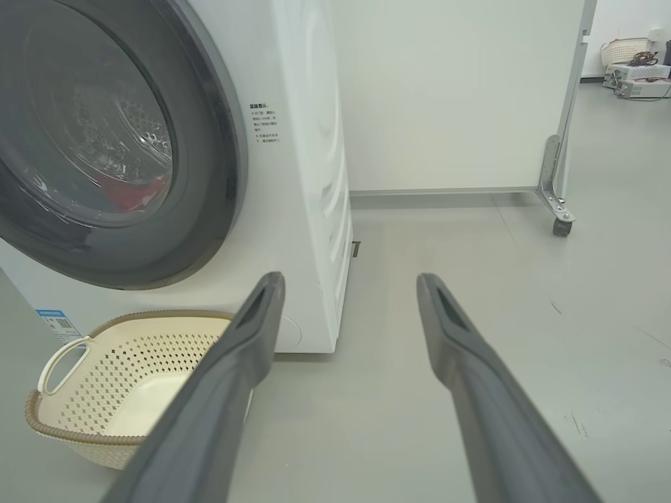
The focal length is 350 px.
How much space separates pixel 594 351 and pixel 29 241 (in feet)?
3.21

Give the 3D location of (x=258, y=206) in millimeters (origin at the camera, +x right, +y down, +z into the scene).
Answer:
(-106, -62, 480)

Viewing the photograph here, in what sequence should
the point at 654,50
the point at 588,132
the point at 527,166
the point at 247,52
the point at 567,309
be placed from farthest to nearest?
the point at 654,50 → the point at 588,132 → the point at 527,166 → the point at 567,309 → the point at 247,52

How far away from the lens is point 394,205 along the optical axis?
1.21 m

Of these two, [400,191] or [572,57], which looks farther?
[400,191]

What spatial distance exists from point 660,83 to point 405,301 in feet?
8.24

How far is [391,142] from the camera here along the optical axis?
1.02m

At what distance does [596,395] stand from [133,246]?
2.533ft

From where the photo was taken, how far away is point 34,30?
0.44 metres

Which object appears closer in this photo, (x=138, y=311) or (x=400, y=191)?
(x=138, y=311)

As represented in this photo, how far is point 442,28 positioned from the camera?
85.0cm

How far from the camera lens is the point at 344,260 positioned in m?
0.81

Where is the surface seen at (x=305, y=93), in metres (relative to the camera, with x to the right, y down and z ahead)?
(-0.041, -0.208, 0.466)

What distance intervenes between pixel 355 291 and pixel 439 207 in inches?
20.36

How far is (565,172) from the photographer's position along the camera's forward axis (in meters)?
1.03

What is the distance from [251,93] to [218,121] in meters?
0.06

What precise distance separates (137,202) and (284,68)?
0.31 metres

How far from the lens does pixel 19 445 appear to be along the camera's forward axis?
55.5cm

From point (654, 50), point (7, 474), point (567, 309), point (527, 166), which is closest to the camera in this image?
point (7, 474)

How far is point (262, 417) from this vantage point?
567 millimetres

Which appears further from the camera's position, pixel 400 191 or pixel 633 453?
pixel 400 191

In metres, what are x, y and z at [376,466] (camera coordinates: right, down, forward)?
(0.060, 0.317, 0.480)

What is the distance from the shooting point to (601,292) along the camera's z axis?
0.75 metres
